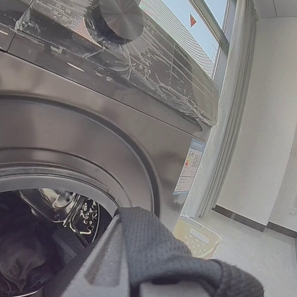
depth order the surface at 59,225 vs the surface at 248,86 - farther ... the surface at 248,86
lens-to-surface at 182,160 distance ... 34.1 cm
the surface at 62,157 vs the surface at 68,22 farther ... the surface at 62,157
